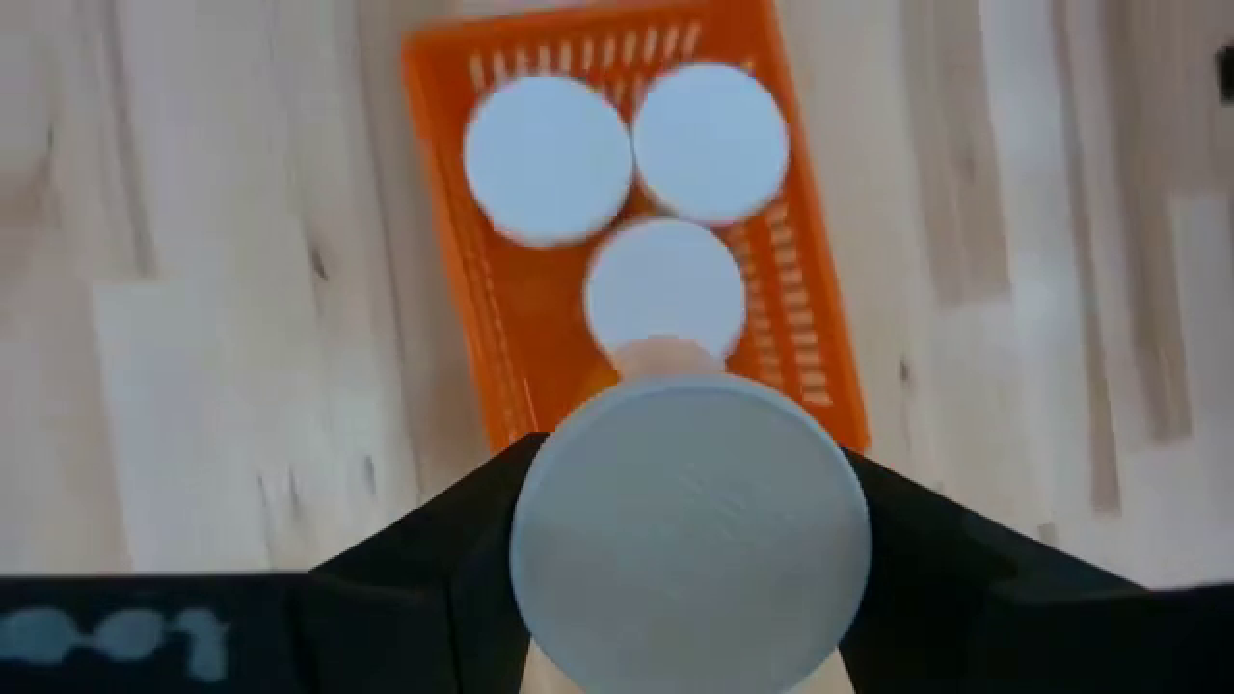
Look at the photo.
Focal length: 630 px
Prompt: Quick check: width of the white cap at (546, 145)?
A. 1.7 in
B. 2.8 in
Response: A

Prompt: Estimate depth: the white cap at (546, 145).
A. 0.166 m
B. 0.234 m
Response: A

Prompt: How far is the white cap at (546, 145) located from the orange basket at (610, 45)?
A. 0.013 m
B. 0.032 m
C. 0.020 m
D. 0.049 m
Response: D

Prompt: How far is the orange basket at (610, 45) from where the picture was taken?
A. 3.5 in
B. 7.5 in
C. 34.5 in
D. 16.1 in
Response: B

